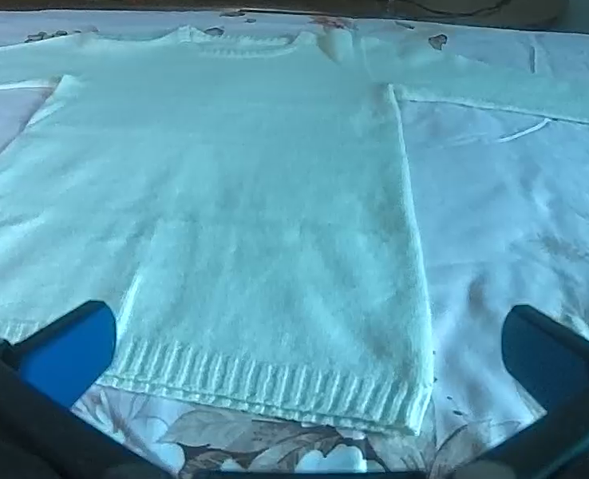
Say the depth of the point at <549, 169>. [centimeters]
approx. 51.8 centimeters
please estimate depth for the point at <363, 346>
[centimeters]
approx. 34.8 centimeters
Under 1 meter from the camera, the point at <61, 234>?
yes
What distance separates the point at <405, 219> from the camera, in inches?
approx. 17.6 inches
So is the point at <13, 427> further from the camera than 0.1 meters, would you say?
no
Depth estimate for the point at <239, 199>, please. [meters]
approx. 0.462 meters
